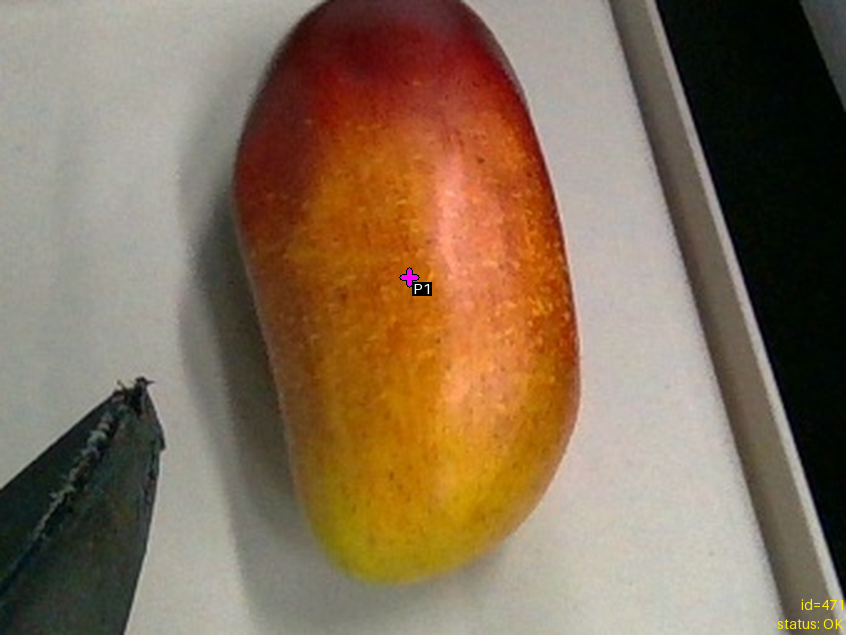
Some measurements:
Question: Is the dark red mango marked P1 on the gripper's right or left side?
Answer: left

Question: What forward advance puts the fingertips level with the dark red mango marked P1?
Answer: approx. 0.060 metres

